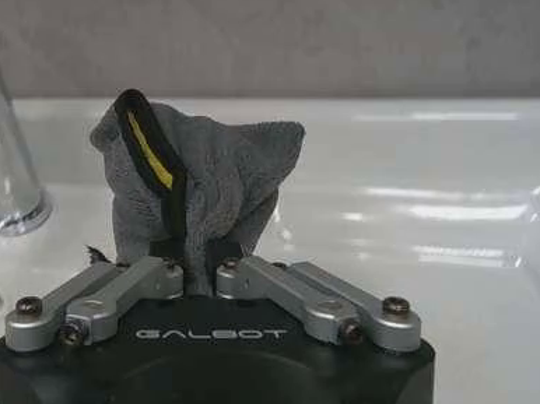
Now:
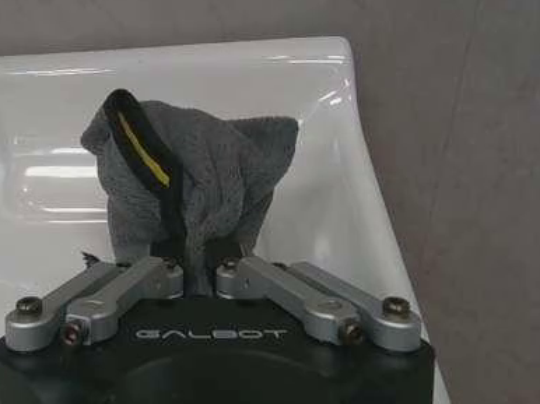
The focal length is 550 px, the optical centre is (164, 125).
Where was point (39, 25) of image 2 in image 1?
[301, 74]
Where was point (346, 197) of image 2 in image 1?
out of view
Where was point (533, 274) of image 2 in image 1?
out of view
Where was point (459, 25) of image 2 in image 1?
out of view
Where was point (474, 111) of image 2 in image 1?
out of view
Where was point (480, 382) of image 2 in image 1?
out of view
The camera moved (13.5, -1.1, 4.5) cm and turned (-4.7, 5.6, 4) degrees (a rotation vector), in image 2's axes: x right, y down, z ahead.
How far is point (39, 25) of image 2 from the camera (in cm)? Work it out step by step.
Match in image 1: (301, 74)
Lens distortion: small
With the camera's turn undone = (301, 74) rotated by (4.7, -5.6, -4) degrees = (241, 22)
Disparity in x = 241 - 39 = 202 px
Pixels from centre = 241 - 164 = 77 px
Depth = (focal length * move right - pixels from centre * move ahead) / disparity = (550 * 13.5 - 77 * 4.5) / 202 = (7425 - 346.5) / 202 = 7078.5 / 202 = 35.0 cm
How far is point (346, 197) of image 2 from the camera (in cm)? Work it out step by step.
Match in image 1: out of view, so can't triangulate
Estimated depth ≈ 26.9 cm
